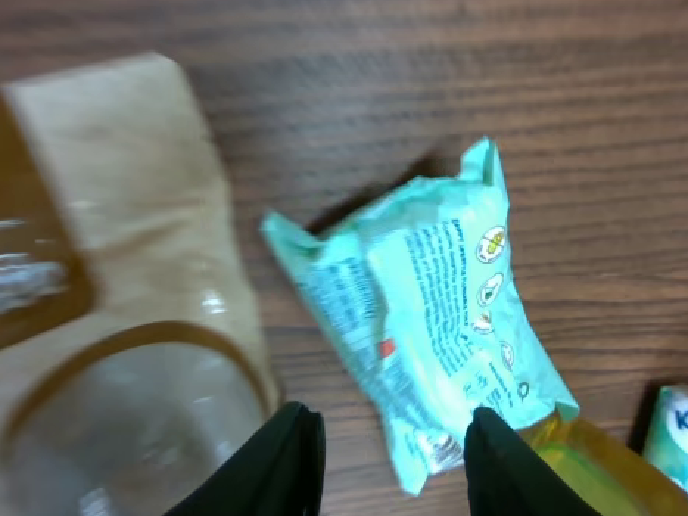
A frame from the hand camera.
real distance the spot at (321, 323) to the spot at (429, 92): 3.5 in
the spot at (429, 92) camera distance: 6.6 in
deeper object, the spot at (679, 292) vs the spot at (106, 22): The spot at (679, 292)
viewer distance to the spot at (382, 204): 5.8 in
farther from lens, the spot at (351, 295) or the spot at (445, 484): The spot at (445, 484)
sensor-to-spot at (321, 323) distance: 6.6 in
